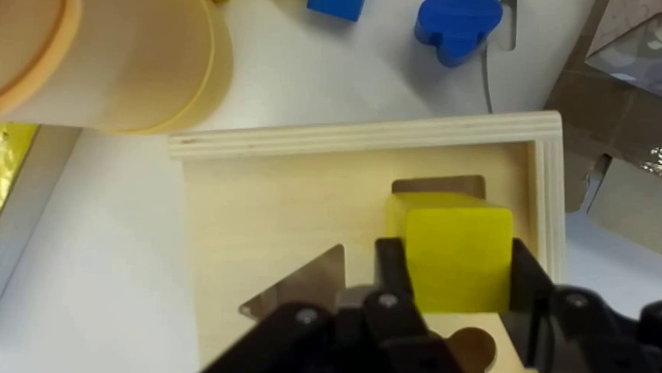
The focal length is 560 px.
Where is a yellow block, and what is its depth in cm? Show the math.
Pixel: (454, 229)
Edge pixels: (406, 252), (511, 252)
Apparent size = 511 − 406 = 105 px
True size ≈ 3.0 cm
Distance = focal length × true size / apparent size = 560 × 3.0 / 105 = 16.0 cm
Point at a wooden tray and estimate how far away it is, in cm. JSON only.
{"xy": [286, 186], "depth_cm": 20.1}
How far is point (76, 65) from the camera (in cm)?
16.2
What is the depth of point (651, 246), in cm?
30.5
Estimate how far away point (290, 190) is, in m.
0.202
